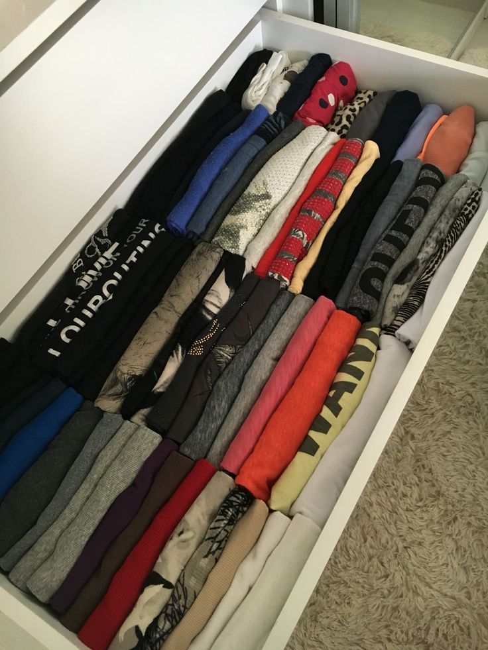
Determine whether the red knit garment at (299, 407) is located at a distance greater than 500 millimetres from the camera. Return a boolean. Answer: true
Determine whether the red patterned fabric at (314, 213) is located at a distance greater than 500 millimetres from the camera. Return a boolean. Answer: true
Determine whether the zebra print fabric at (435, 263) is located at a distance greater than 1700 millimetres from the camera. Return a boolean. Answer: false
